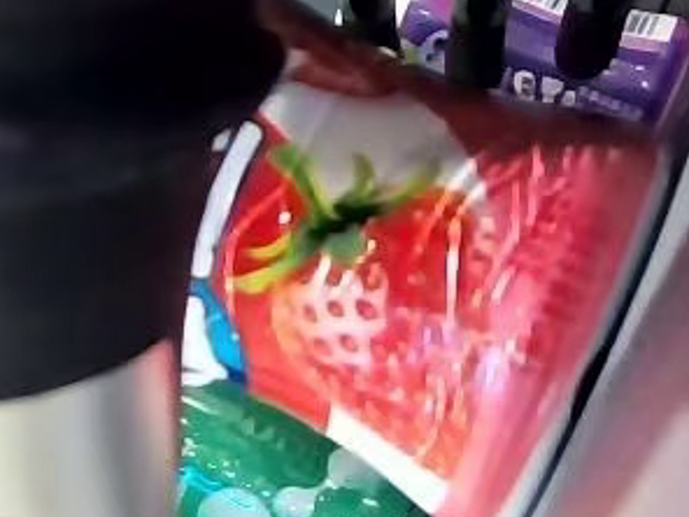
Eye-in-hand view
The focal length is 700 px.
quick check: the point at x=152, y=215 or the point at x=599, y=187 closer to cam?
the point at x=152, y=215
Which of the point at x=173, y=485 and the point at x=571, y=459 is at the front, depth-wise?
the point at x=173, y=485
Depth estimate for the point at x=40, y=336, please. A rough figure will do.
64 millimeters
